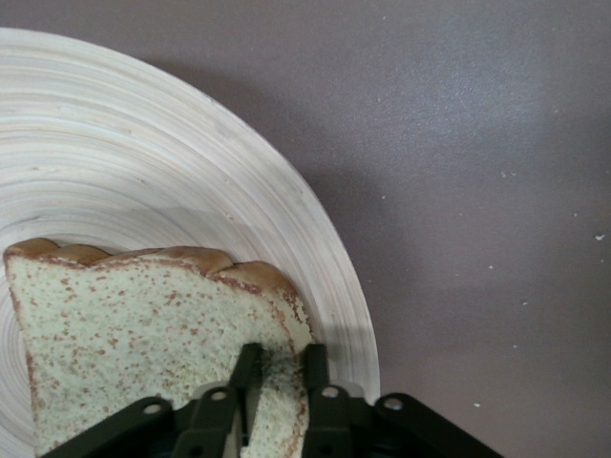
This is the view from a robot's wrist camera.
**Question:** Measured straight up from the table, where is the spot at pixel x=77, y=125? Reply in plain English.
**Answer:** Measured up from the table, the spot at pixel x=77, y=125 is at 3.5 cm.

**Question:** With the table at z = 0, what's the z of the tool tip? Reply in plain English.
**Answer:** To bring its tips level with the table, the hand must descend 3.6 cm.

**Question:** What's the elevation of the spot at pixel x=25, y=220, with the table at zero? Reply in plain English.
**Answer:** Measured up from the table, the spot at pixel x=25, y=220 is at 2.0 cm.

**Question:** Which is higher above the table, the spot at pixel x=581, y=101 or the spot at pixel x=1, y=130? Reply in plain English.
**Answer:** Of the spot at pixel x=581, y=101 and the spot at pixel x=1, y=130, the spot at pixel x=1, y=130 is higher.

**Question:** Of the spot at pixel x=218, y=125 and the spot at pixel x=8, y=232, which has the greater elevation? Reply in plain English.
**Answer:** The one that's higher is the spot at pixel x=218, y=125.

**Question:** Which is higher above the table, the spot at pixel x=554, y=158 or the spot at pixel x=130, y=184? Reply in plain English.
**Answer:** The one that's higher is the spot at pixel x=130, y=184.

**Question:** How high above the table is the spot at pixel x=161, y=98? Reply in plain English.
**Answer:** Measured up from the table, the spot at pixel x=161, y=98 is at 4.4 cm.

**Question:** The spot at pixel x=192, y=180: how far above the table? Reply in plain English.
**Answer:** The spot at pixel x=192, y=180 is 3.2 cm above the table.

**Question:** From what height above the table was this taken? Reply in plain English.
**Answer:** The camera is 18.4 cm above the table.

